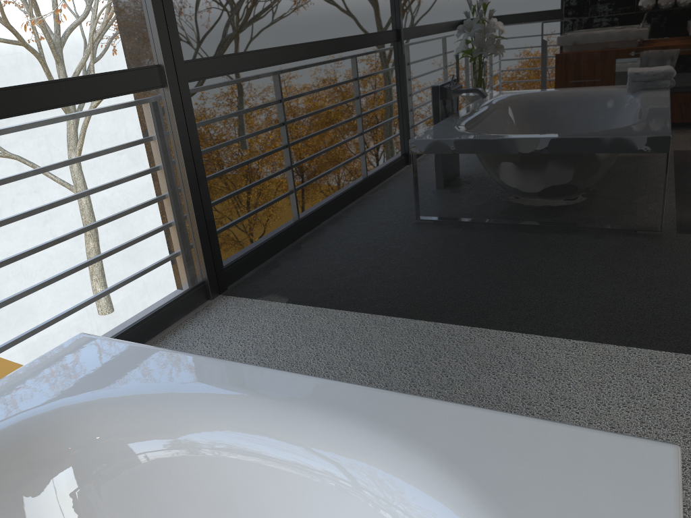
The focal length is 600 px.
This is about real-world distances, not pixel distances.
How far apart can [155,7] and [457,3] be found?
123 cm

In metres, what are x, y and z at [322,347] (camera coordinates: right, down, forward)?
(-0.09, 0.37, 2.32)

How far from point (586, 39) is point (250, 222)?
1517 millimetres

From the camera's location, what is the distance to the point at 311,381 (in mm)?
1184

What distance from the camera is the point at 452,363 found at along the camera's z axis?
2.12 m

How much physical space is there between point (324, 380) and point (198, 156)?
1726mm

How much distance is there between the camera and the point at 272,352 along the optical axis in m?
2.32

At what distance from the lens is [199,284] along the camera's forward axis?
279cm

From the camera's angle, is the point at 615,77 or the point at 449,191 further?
the point at 449,191

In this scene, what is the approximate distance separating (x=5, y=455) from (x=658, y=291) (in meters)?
1.90

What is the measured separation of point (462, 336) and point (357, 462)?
1361mm

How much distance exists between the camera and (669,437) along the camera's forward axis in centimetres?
165

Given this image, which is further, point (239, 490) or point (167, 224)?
point (167, 224)

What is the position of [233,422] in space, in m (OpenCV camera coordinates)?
(-0.21, 0.32, 1.13)

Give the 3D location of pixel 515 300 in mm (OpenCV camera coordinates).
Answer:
(631, 176, 2224)

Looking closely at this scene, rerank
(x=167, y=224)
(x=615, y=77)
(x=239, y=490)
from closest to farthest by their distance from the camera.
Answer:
1. (x=239, y=490)
2. (x=615, y=77)
3. (x=167, y=224)

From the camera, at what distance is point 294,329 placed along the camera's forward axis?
2.48 m

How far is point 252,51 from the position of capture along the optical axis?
2.33 m

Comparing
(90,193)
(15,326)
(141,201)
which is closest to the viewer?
(15,326)

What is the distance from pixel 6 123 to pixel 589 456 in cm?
362

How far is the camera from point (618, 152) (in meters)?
1.88

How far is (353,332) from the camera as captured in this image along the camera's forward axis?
2409mm

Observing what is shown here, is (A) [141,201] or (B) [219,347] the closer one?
(B) [219,347]
